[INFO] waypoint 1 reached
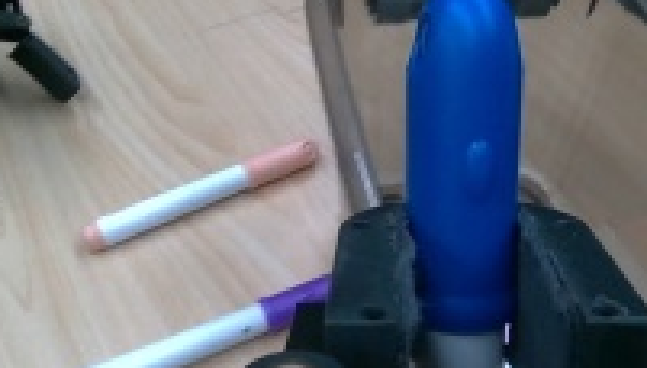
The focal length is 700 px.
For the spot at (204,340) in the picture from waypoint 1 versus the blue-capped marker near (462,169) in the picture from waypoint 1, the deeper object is the spot at (204,340) in the picture from waypoint 1.
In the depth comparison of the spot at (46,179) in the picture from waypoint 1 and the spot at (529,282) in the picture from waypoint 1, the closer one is the spot at (529,282) in the picture from waypoint 1.
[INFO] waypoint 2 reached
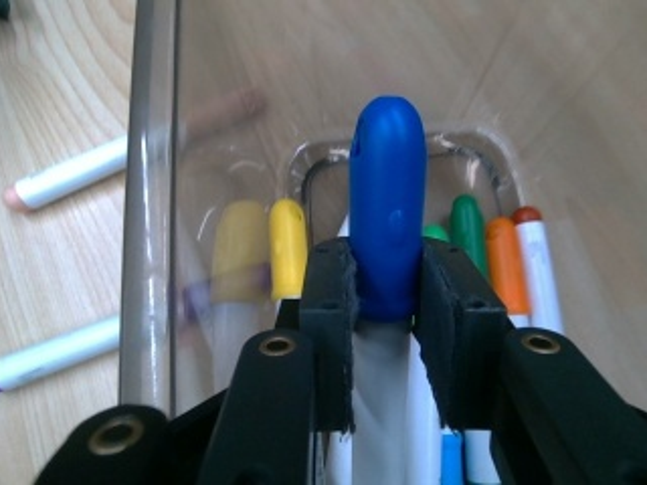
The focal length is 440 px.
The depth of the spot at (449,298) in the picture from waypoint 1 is 10.0 cm.
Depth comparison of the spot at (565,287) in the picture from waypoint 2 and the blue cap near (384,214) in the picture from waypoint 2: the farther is the spot at (565,287) in the picture from waypoint 2.
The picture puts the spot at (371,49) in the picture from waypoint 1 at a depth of 34.5 cm.
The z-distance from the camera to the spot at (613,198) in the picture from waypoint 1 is 35.4 cm.
